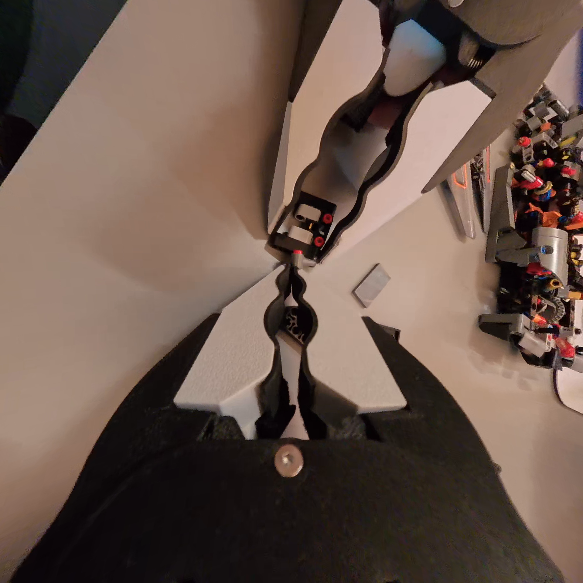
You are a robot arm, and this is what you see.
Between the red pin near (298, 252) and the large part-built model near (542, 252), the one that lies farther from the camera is the large part-built model.
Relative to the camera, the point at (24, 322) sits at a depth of 10.6 cm.
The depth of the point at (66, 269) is 11.2 cm.
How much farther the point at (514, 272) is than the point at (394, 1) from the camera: 14.0 cm.
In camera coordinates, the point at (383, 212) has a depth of 12.5 cm.
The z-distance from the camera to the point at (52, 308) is 11.0 cm.
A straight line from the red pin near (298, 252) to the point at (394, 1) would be 10.6 cm long.
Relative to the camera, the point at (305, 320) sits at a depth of 10.5 cm.
